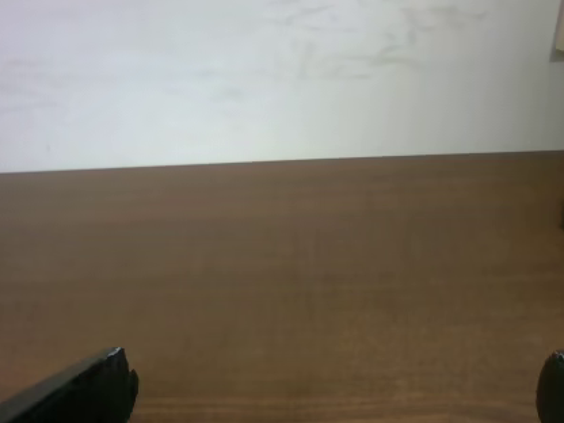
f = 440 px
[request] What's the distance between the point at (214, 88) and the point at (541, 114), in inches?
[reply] 17.7 in
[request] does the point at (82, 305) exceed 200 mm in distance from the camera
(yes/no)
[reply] yes
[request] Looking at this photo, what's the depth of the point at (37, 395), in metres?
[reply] 0.074 m
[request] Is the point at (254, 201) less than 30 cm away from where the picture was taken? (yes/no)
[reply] no
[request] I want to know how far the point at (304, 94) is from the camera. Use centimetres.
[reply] 58.4 cm
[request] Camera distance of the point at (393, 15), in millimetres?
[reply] 527 mm
